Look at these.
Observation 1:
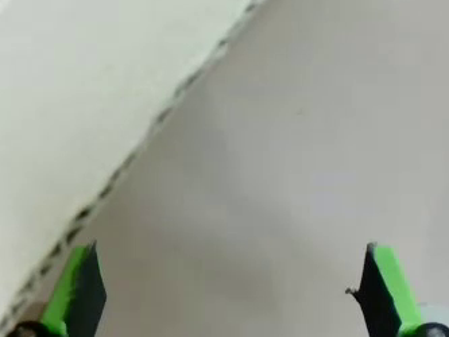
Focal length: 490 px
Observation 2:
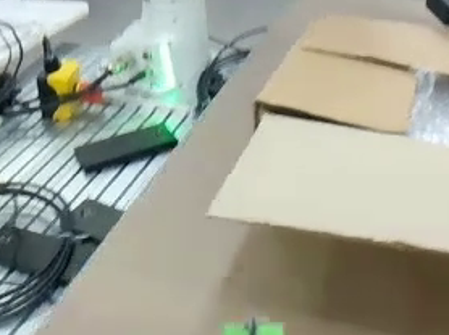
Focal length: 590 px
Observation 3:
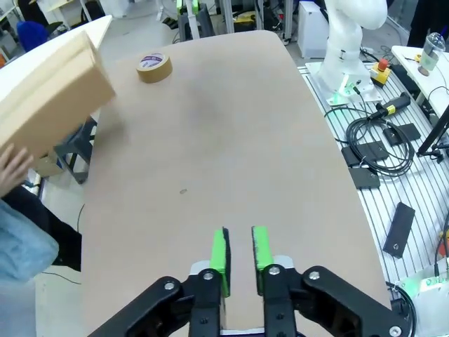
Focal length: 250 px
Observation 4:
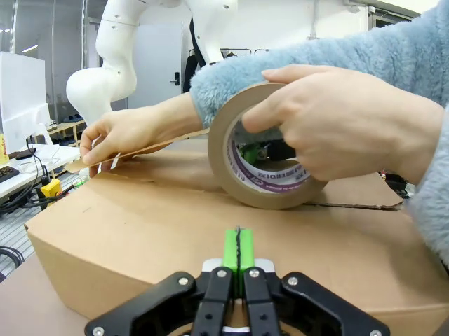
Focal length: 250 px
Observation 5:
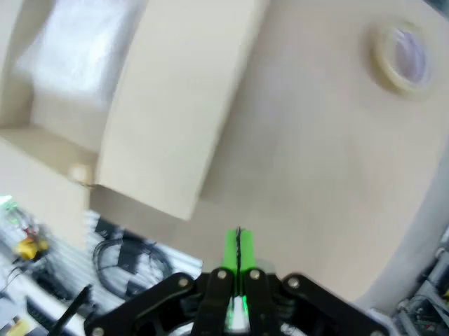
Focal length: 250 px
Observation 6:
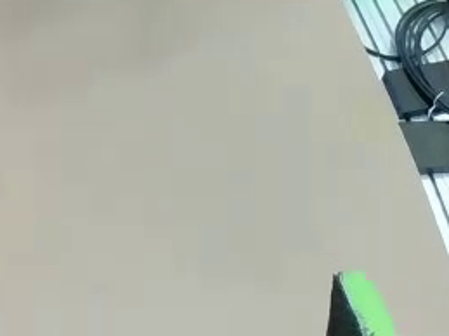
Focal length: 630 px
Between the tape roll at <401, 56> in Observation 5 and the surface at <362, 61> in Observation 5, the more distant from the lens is the surface at <362, 61> in Observation 5.
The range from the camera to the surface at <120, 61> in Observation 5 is 30.5 centimeters.
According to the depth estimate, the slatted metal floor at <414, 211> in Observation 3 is 56.3 centimeters from the camera.
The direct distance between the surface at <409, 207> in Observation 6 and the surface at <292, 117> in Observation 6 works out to 12.8 centimeters.
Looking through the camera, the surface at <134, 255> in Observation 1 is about 25.1 centimeters away.
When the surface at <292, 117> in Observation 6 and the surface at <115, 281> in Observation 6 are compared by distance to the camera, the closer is the surface at <115, 281> in Observation 6.
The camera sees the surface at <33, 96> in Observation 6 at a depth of 53.3 centimeters.
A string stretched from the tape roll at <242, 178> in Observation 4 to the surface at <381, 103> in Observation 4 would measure 13.5 centimeters.
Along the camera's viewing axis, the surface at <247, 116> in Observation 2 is 65.2 centimeters out.
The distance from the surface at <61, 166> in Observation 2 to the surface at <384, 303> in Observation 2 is 57.6 centimeters.
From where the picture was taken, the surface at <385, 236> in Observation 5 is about 37.8 centimeters away.
